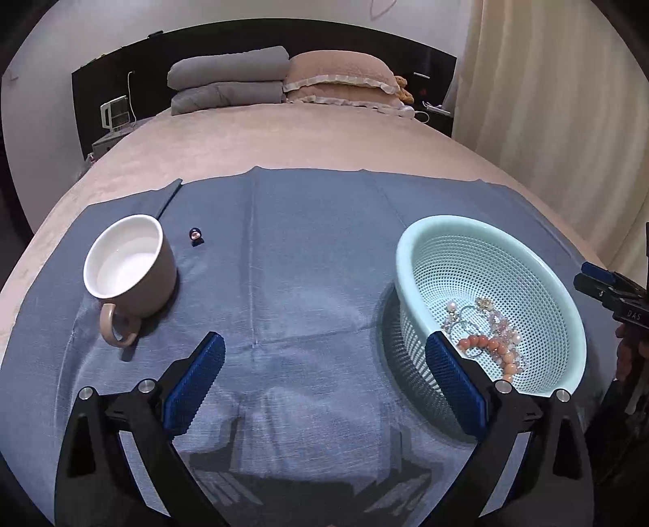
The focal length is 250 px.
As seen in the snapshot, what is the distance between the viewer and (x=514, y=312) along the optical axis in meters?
0.231

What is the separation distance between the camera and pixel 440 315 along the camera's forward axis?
0.765 feet

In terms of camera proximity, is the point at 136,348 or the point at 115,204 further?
the point at 115,204

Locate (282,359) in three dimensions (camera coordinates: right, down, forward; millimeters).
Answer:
(-33, 78, 192)

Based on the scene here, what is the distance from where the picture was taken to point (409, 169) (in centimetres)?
50.1

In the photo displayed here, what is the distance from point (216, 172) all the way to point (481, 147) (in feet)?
5.027

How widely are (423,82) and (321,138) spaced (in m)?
1.477

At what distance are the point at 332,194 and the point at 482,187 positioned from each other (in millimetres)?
396

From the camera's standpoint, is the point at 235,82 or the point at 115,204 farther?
the point at 235,82

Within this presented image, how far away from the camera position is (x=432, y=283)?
25.7 cm

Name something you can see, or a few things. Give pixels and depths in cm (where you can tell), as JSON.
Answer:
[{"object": "mint-green perforated basket", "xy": [410, 258], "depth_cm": 18.4}, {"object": "coral bead bracelet", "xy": [493, 349]}]

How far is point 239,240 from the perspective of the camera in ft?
0.932

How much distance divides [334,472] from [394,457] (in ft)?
0.152

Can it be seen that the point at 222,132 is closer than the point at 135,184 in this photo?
No

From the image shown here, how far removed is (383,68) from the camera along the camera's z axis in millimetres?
1073

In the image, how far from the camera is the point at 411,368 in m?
0.191

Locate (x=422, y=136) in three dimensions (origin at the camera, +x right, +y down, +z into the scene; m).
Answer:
(0.368, -0.470, 0.791)

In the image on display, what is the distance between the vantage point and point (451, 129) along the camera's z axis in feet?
4.706
